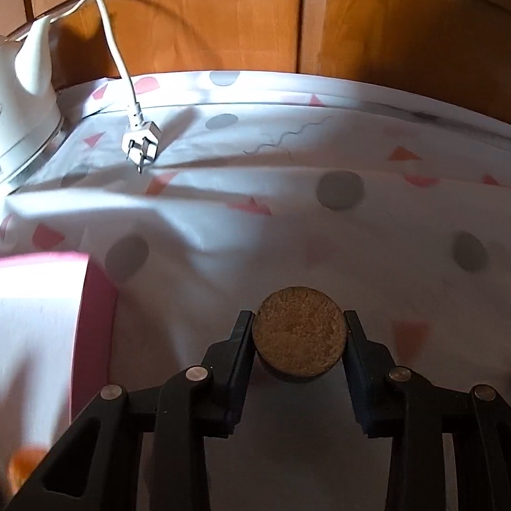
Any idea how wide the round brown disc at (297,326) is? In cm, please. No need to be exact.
3cm
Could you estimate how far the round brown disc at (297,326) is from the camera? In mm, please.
99mm
